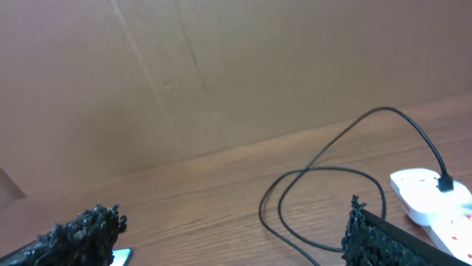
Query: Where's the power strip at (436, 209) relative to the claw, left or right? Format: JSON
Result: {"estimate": "right"}
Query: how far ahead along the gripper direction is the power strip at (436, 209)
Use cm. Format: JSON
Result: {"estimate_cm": 15.3}
